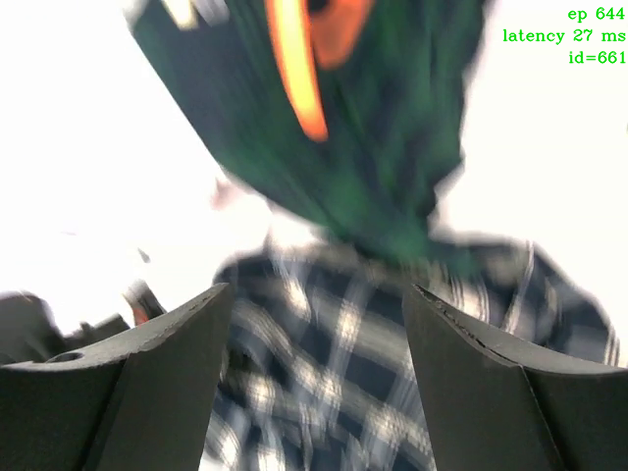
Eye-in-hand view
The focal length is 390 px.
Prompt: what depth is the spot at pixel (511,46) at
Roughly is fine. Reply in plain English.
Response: 54cm or so.

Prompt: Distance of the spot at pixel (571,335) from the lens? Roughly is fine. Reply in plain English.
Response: That's 38cm.

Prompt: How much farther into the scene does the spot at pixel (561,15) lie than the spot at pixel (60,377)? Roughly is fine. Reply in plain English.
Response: The gap is 46cm.

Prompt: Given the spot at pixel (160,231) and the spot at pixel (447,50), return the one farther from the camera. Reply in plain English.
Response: The spot at pixel (160,231), by depth.

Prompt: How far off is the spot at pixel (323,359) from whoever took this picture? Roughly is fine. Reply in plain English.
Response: About 45cm from the camera.

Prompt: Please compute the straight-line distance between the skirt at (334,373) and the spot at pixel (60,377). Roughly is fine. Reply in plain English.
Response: Roughly 41cm in a straight line.

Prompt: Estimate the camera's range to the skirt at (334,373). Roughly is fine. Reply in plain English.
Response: 44cm.

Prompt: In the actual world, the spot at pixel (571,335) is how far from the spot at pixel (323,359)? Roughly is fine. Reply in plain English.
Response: About 26cm.

